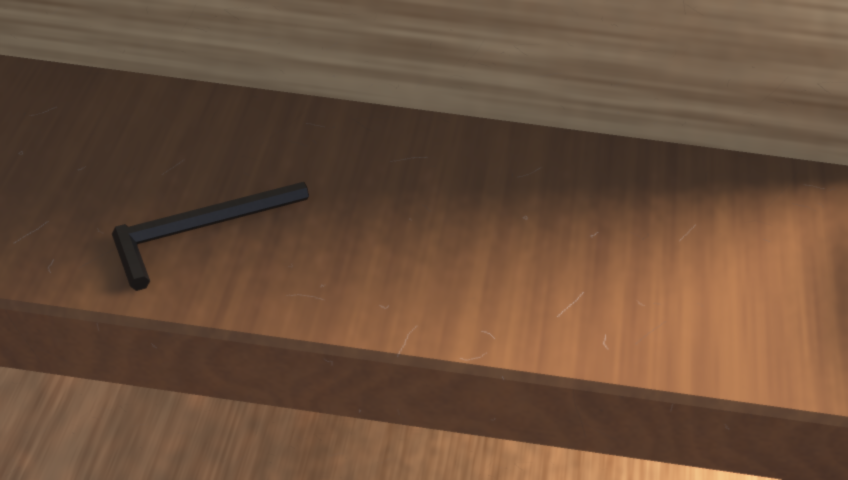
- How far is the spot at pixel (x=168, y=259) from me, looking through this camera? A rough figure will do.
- 36 centimeters
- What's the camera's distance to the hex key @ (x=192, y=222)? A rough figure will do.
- 37 centimeters
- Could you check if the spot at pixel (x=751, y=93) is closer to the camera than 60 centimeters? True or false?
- True
